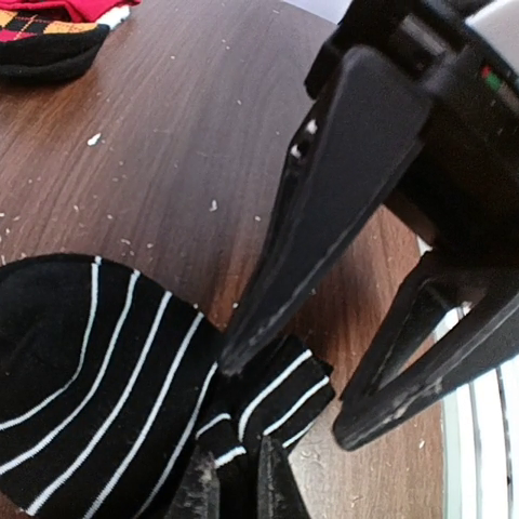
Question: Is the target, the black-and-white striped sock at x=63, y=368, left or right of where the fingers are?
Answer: left

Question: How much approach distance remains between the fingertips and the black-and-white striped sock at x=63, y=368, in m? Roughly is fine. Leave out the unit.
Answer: 0.01

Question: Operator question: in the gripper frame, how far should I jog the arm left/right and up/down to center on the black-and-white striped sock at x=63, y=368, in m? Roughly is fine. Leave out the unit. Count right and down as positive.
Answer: -0.05, -0.02

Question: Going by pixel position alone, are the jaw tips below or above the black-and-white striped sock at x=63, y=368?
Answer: below

